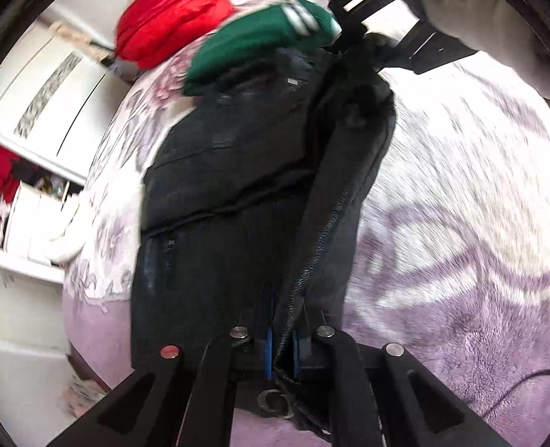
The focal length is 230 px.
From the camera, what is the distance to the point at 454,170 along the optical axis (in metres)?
0.169

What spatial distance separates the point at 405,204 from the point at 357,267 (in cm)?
7.6

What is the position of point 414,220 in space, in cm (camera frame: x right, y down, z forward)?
(12.8, -0.4, 17.8)

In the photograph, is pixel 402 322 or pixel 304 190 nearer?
pixel 402 322

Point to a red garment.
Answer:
(168, 21)

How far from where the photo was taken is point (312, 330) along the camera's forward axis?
0.077m

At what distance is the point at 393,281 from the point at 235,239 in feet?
0.536

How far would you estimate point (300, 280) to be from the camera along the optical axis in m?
0.085

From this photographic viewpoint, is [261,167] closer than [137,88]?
Yes

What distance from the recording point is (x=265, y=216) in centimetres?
22.9

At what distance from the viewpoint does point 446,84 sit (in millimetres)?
193

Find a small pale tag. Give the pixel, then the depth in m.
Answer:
(293, 82), 0.276 m

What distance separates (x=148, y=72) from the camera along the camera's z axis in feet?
2.801

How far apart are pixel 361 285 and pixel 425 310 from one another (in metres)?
0.065

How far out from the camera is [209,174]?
282 millimetres

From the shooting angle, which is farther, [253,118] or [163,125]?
[163,125]

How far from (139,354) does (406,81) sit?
53.9 cm

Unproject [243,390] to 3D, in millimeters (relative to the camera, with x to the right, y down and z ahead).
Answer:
(-32, 161, 172)

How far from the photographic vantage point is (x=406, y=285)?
0.543 feet

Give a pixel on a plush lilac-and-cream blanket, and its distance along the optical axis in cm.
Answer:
[460,207], 15.9 cm
